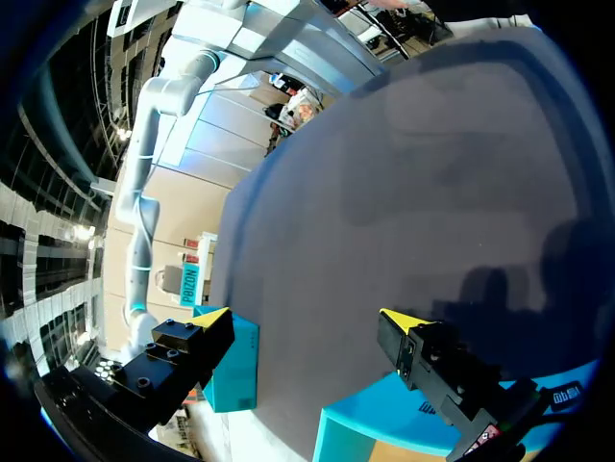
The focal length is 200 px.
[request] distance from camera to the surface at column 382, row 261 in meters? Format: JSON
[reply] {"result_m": 0.30}
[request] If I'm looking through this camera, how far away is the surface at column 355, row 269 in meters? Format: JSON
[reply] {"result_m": 0.34}
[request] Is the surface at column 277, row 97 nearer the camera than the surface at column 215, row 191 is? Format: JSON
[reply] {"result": false}
